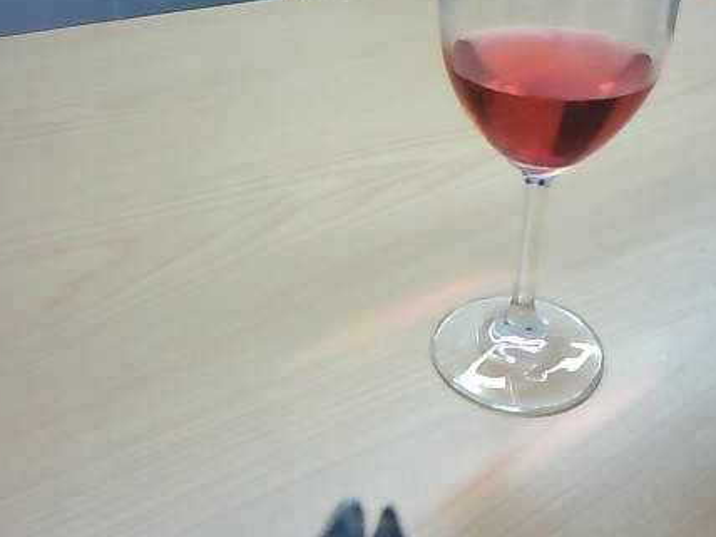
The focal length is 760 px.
The direct distance between the surface at [131, 139] and the surface at [34, 149] works out to 2.3 in.
The segment joining the surface at [410, 2] and the surface at [10, 519] has a length of 25.4 in.
The actual distance between the surface at [241, 519] and the surface at [30, 89] is close to 17.2 in.
